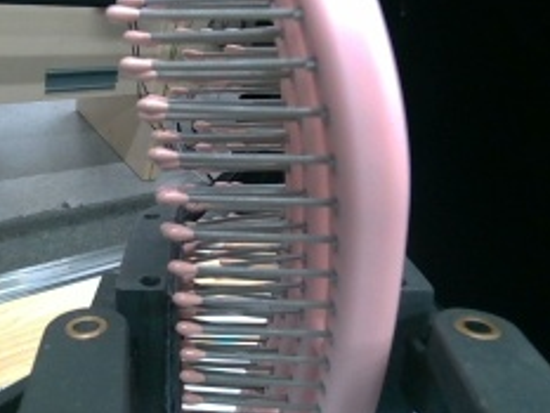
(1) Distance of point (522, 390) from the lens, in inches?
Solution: 2.6 in from the camera.
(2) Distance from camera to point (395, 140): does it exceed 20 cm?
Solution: Nope
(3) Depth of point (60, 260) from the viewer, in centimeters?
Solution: Point (60, 260) sits about 130.0 cm away.
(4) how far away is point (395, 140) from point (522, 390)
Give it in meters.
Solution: Best guess: 0.033 m.
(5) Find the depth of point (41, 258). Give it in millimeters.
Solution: The depth is 1288 mm.
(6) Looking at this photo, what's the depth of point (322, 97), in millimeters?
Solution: I'd estimate 69 mm.
